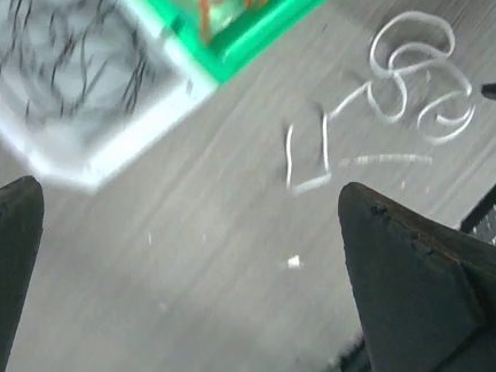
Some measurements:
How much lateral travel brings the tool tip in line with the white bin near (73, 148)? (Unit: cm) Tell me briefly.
8.6 cm left, approximately.
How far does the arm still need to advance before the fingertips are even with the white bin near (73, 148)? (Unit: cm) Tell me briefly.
13.4 cm forward.
